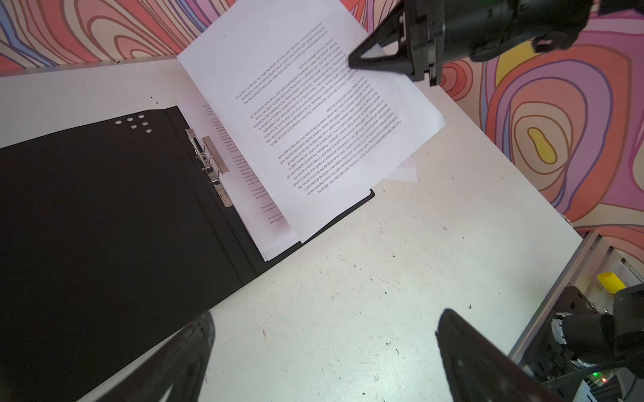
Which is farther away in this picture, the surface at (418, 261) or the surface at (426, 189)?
the surface at (426, 189)

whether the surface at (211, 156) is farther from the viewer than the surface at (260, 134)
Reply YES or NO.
YES

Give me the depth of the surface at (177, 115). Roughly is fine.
378 mm

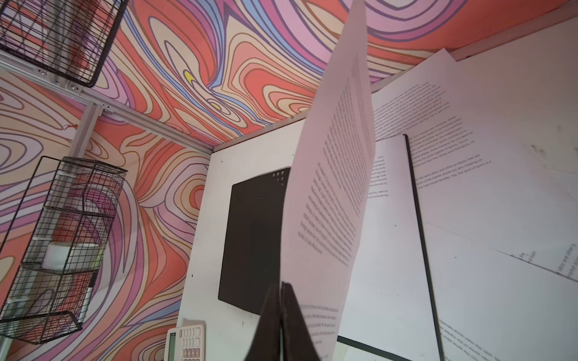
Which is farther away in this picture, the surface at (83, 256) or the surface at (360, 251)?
the surface at (83, 256)

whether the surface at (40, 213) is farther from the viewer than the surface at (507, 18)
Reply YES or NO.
YES

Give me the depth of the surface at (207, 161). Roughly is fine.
870 mm

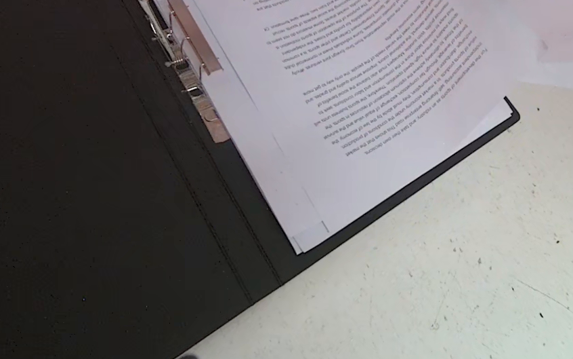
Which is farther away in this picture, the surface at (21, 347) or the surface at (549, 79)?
the surface at (549, 79)

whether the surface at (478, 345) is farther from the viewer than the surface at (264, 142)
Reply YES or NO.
NO

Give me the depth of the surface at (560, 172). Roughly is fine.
342 mm

